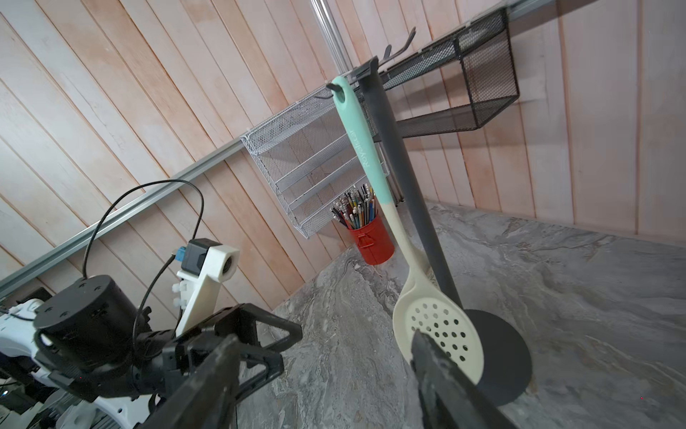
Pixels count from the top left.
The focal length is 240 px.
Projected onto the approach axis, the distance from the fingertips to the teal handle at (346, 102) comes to 154 millimeters.
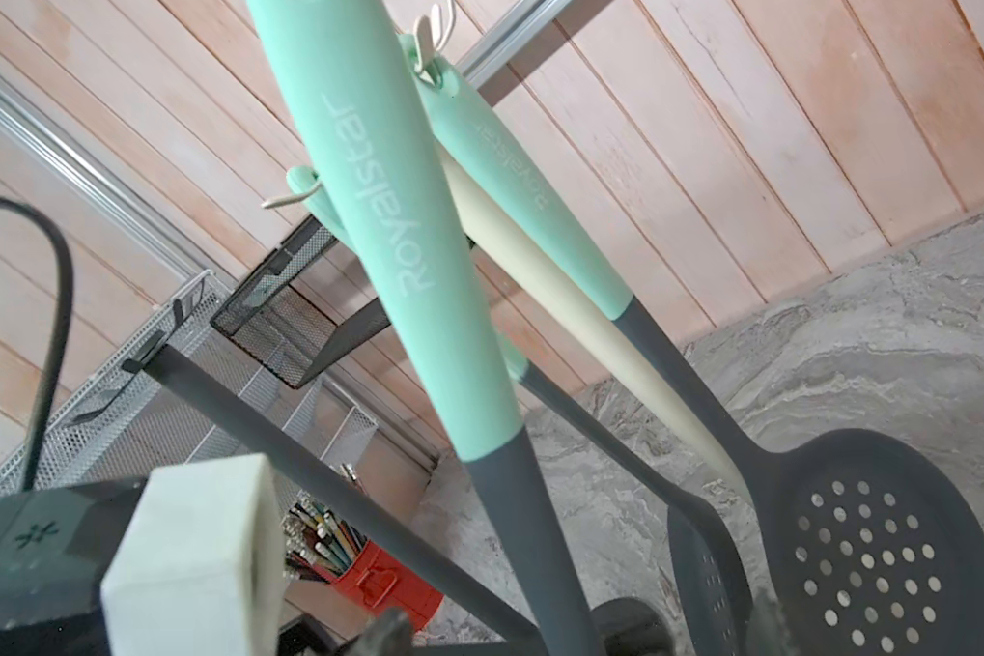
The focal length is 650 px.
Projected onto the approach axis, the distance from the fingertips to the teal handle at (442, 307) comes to 43 millimeters.
